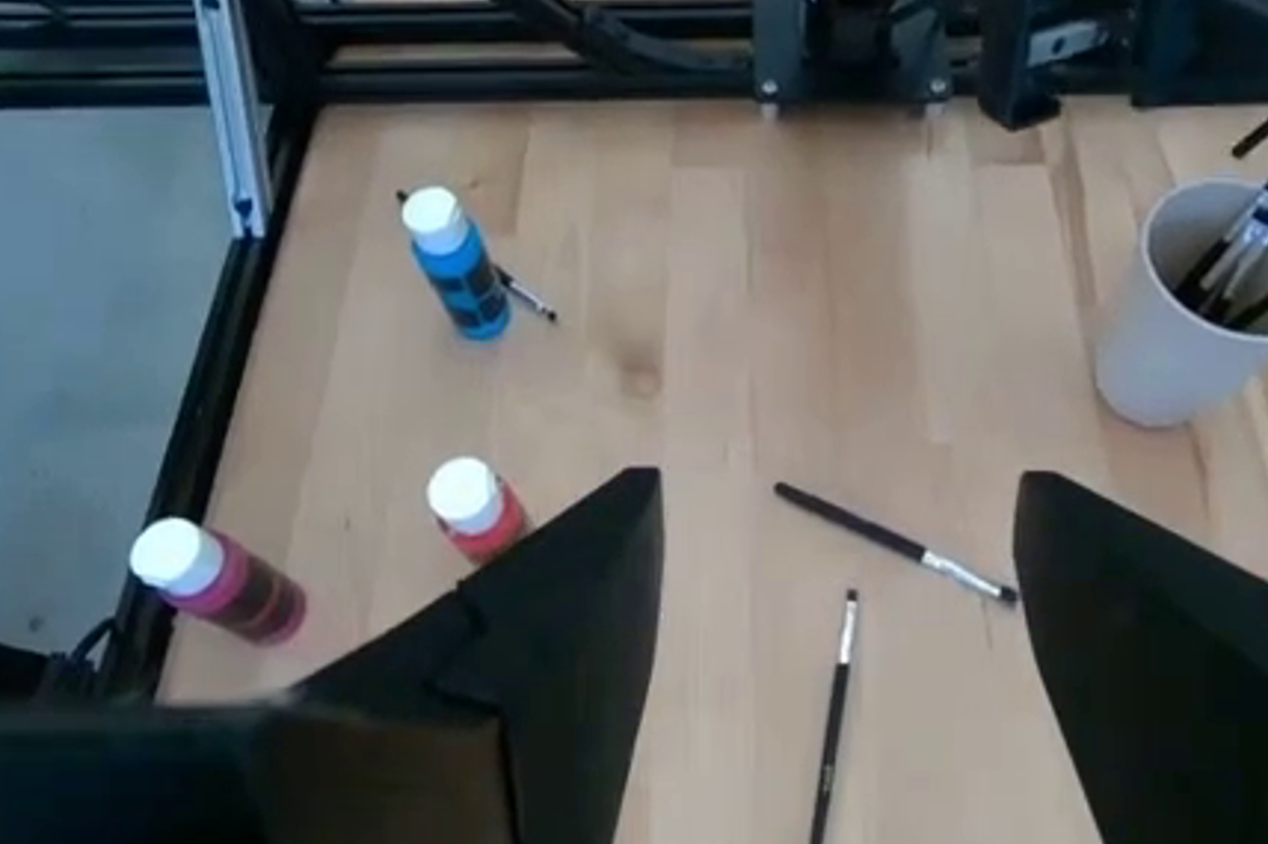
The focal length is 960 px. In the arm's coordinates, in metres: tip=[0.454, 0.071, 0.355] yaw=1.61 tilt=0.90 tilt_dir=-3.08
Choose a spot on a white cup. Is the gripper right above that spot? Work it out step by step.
White cup: at (1174, 359)
Going straight down, the gripper lands at: (804, 816)
Error right in the image ≈ 0.173 m
Error up in the image ≈ 0.183 m
Image right, in the arm's axes = (cos(yaw), sin(yaw)) = (cos(1.61), sin(1.61)) = (-0.039, 0.999)
Image up, in the arm's axes = (-sin(yaw), cos(yaw)) = (-0.999, -0.039)
Move = error right × image right + error up × image up = 0.173 × (-0.039, 0.999) + 0.183 × (-0.999, -0.039) = (-0.190, 0.166) m
Target = tip + move = (0.454, 0.071) + (-0.190, 0.166) = (0.264, 0.237) m
Length of the move = √((-0.190)² + 0.166²) = 0.252 m
Lined up (within 0.02 m)? 0.252 ≥ 0.02, so no
